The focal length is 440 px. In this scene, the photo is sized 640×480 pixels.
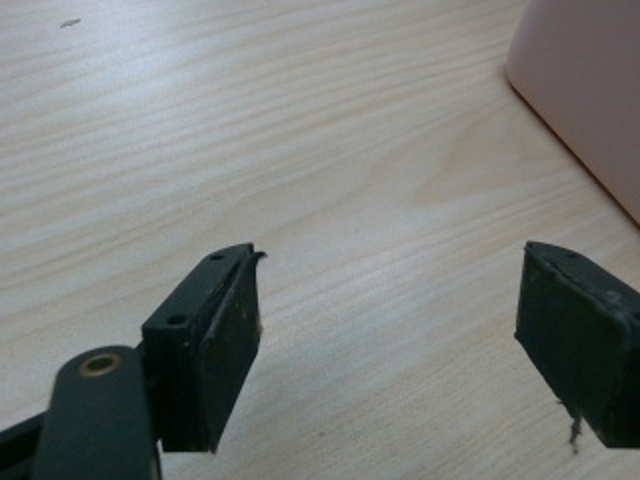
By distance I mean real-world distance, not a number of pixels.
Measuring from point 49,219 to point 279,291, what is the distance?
85mm

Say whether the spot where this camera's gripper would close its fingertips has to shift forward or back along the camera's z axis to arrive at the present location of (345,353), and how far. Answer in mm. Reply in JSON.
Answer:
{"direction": "forward", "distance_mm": 25}

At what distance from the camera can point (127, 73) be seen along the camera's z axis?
0.640 feet

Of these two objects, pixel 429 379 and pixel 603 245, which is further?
pixel 603 245

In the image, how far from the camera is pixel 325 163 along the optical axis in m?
0.174

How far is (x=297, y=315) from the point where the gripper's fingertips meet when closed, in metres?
0.044

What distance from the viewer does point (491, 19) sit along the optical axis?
224 mm

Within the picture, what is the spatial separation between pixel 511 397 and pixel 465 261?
1.89 inches

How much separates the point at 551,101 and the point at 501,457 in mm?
146

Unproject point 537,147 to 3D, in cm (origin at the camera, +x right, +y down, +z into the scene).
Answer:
(9.5, -4.1, 18.2)

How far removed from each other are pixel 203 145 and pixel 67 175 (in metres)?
0.050

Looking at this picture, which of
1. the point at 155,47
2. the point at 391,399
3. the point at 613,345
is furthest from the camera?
the point at 155,47

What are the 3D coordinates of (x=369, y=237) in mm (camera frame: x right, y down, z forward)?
(18, -1, 158)

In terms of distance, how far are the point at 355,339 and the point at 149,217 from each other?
85mm

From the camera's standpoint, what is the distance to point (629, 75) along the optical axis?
0.150 m

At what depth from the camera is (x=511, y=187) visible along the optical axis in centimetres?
17.1

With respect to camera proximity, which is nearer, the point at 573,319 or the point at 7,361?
the point at 573,319

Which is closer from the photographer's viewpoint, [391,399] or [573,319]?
[573,319]

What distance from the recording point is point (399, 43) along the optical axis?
212mm

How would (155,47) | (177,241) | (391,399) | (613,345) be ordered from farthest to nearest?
(155,47)
(177,241)
(391,399)
(613,345)

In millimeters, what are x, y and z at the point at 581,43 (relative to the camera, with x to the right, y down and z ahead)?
(102, -77, 161)

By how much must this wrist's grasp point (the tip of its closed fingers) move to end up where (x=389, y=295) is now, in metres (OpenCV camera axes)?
(0.005, 0.011, 0.035)

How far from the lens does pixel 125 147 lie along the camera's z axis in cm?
17.6

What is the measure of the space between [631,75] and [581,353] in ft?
0.421

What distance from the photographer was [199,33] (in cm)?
21.0

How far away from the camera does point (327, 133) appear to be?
0.182 meters

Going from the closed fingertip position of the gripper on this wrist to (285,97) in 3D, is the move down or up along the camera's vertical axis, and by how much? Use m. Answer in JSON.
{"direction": "up", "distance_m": 0.070}
